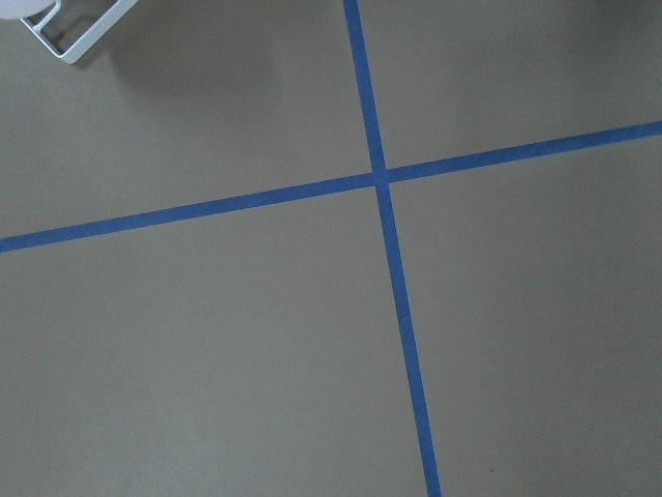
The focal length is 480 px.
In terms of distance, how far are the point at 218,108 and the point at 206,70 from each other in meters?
0.028

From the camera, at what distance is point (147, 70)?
34.7 cm

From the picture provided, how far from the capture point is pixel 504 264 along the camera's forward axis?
35.0cm

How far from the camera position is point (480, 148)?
0.345m

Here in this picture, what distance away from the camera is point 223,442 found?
14.31 inches

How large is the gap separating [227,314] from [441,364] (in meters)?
0.163

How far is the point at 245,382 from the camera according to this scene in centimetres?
36.0

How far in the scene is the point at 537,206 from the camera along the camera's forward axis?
1.136ft

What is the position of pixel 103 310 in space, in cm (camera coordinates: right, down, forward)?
(-17.0, 4.4, 35.9)

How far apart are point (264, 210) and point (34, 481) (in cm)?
27.6

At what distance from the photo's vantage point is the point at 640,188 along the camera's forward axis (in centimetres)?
34.4

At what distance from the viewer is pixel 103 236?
35.5cm

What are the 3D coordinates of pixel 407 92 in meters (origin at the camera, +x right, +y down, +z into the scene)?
(0.054, -0.113, 0.343)

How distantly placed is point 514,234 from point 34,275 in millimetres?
356

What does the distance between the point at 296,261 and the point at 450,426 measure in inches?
6.61

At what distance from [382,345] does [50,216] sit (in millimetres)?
263

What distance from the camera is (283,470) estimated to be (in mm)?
364

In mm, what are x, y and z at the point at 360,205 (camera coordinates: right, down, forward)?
(21, -33, 349)
